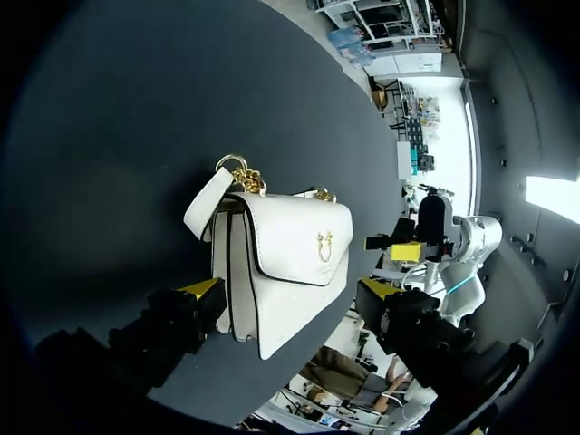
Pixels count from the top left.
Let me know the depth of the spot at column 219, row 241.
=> about 14.5 centimeters
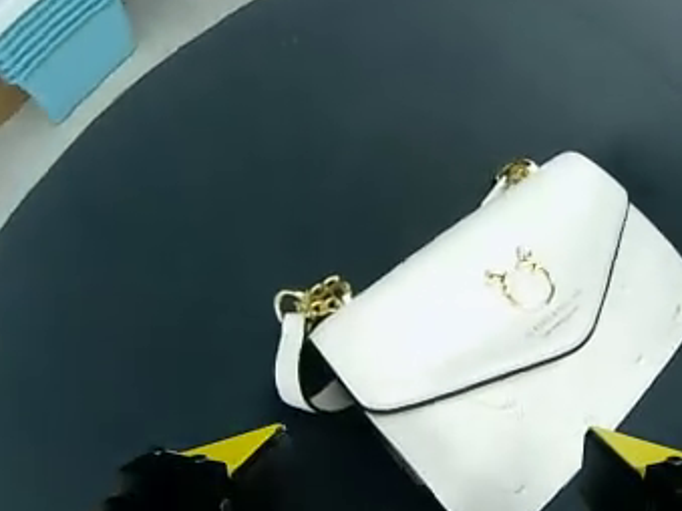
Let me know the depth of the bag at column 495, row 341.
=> about 19.0 centimeters
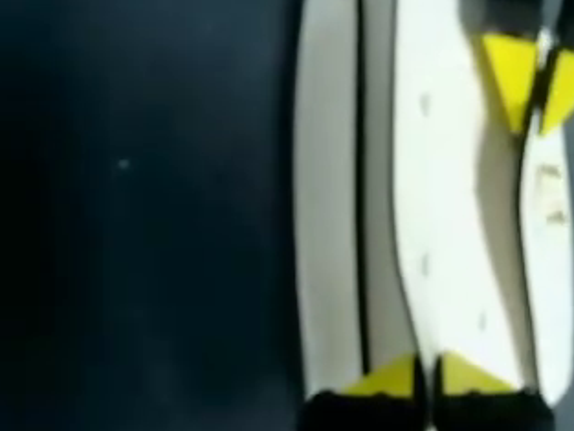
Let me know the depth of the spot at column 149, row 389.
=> about 10.7 centimeters
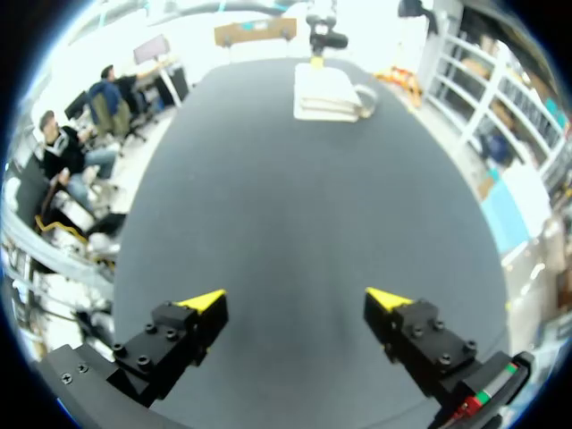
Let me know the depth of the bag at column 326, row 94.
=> about 30.8 centimeters
